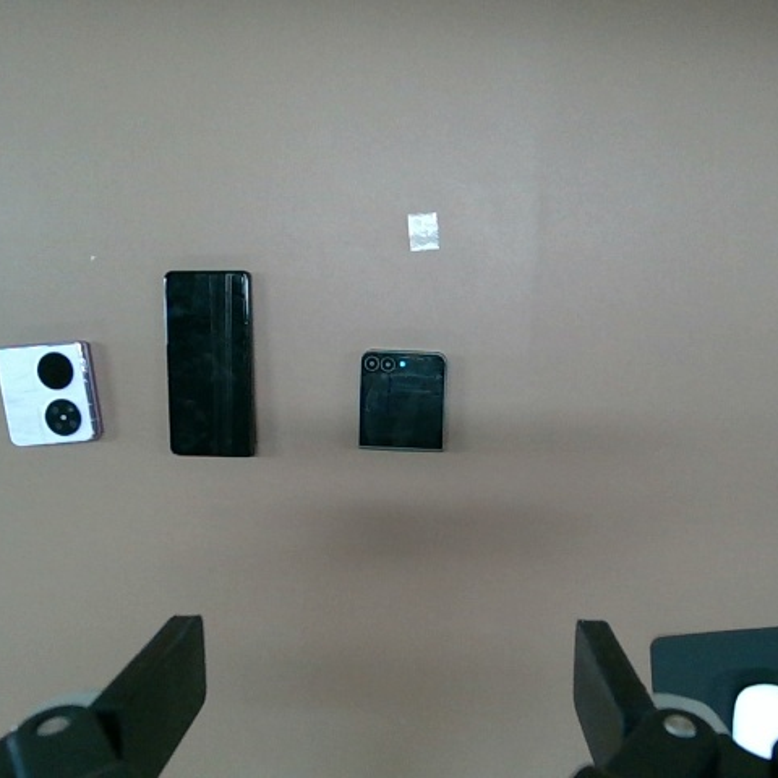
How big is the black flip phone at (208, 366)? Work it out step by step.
Actual size ≈ 15.5 cm
Endpoints: (207, 270), (210, 454)
Size in pixels = sqrt((210 - 207)^2 + (454 - 270)^2) = 184 px
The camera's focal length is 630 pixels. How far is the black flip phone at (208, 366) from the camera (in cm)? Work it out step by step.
Distance = focal length * actual size / size in pixels = 630 * 15.5 / 184 = 53.1 cm
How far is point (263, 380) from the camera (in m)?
0.536
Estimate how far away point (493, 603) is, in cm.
55.7
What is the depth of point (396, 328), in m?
0.526
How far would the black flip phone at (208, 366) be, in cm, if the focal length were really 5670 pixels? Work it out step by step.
Distance = focal length * actual size / size in pixels = 5670 * 15.5 / 184 = 477.6 cm
